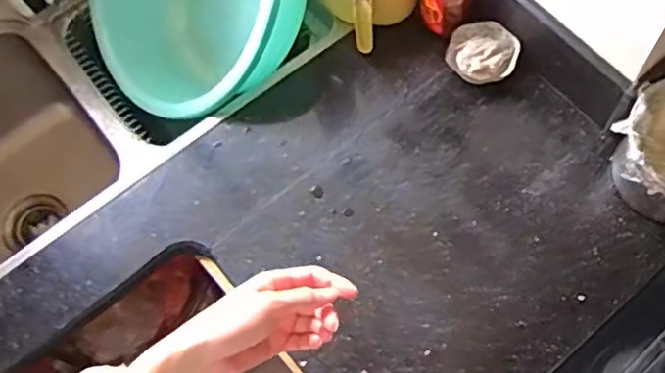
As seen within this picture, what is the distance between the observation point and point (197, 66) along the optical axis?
1100 mm

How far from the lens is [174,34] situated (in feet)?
3.51

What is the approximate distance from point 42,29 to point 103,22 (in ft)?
0.28

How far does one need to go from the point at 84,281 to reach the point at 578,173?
0.63 meters

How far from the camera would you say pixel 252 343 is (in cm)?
49.3

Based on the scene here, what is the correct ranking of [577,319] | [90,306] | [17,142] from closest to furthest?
[577,319] < [90,306] < [17,142]

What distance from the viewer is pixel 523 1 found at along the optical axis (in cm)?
75.1

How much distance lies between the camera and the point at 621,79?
0.68 meters

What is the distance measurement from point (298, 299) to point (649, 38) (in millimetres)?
460

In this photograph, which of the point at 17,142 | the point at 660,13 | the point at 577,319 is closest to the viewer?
the point at 660,13

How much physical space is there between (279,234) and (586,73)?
45.3 cm

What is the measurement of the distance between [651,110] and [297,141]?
0.45 meters

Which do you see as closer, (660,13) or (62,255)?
(660,13)

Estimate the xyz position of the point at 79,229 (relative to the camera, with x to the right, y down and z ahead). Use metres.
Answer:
(-0.312, 0.058, 0.819)

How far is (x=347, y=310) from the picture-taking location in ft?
2.34

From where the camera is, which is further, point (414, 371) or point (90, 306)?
point (90, 306)

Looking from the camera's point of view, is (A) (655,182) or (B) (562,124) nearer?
(A) (655,182)

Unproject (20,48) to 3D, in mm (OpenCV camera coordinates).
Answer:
(-480, -212, 1060)

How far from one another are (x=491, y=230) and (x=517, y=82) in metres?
0.22

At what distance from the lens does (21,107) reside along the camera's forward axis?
3.724 ft

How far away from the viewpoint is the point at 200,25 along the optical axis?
1.06 metres

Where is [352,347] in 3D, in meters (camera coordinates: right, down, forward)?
(0.025, 0.189, 0.699)

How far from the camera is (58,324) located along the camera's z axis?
2.523 ft
